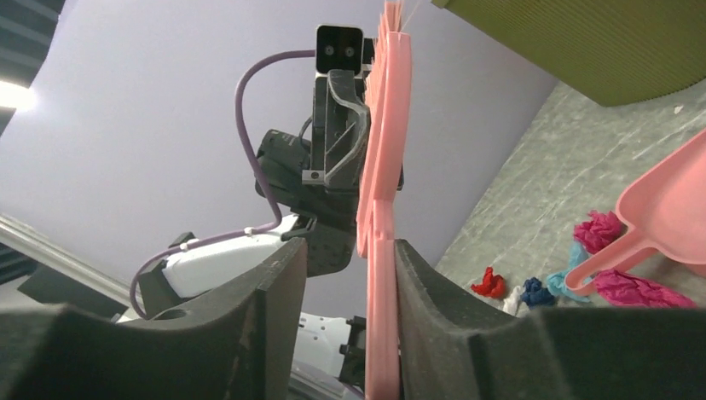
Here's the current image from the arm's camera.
What's the distance to the spot at (471, 304) from the camera position?
[A] 0.081 m
[B] 0.046 m
[C] 0.142 m
[D] 0.250 m
A
What's the distance to the spot at (619, 318) from the camera position?
0.034 m
What's the distance to the spot at (361, 128) from the camera position?
[A] 0.220 m
[B] 0.316 m
[C] 0.653 m
[D] 0.454 m
A
What's the distance to the spot at (434, 103) from the camera position?
[A] 0.293 m
[B] 0.183 m
[C] 0.470 m
[D] 0.752 m
D
What's the distance to the spot at (360, 72) from the camera position?
[A] 0.663 m
[B] 0.335 m
[C] 1.316 m
B
What's the distance to the spot at (244, 176) from the camera position?
[A] 0.453 m
[B] 0.274 m
[C] 0.749 m
C
the depth at the spot at (615, 351)?
[A] 0.018 m
[B] 0.032 m
B
